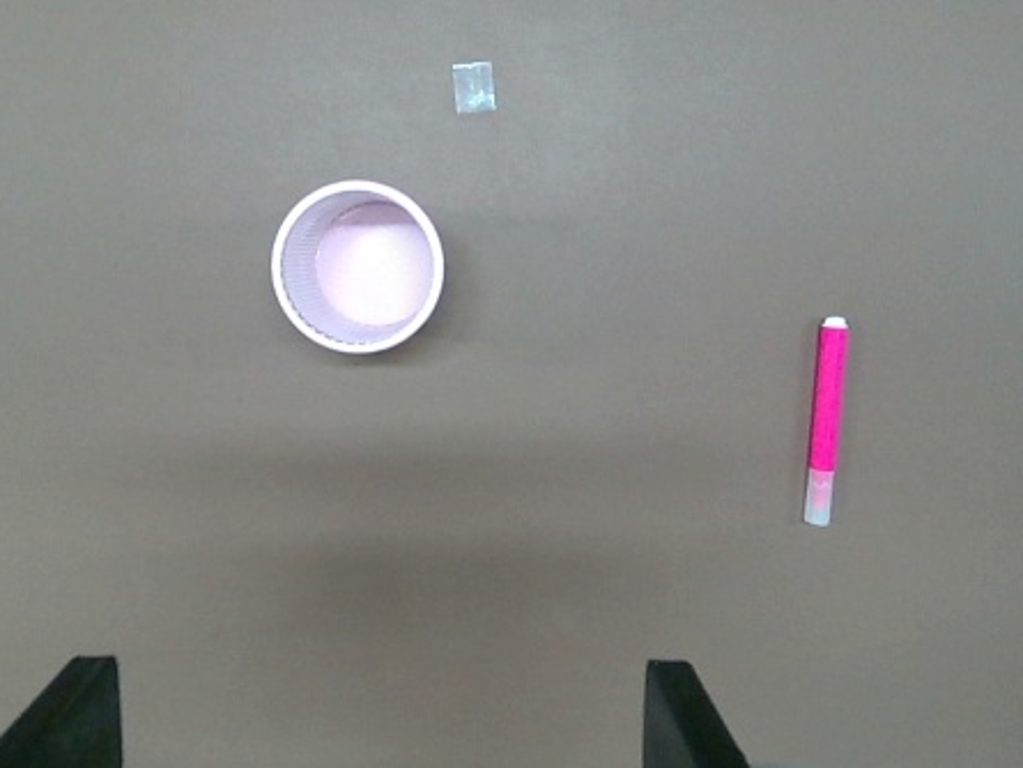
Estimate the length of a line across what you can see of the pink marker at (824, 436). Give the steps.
Physical span ≈ 13.1 cm
Edges: (817, 525), (835, 319)
Span in pixels = √((835 - 817)² + (525 - 319)²) = 207 px
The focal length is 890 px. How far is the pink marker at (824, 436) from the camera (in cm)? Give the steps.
Distance from the camera = focal length × physical span / span in pixels = 890 × 13.1 / 207 = 56.3 cm
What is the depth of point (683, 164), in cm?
53.6
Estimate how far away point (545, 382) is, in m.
0.555
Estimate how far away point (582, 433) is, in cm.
55.9
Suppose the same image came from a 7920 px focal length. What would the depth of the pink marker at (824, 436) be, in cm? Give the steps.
Distance from the camera = focal length × physical span / span in pixels = 7920 × 13.1 / 207 = 501.2 cm
